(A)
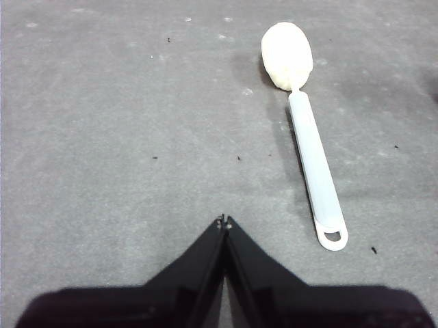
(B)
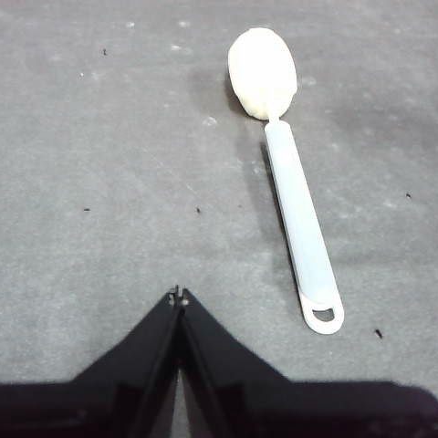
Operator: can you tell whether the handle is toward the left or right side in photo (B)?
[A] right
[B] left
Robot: A
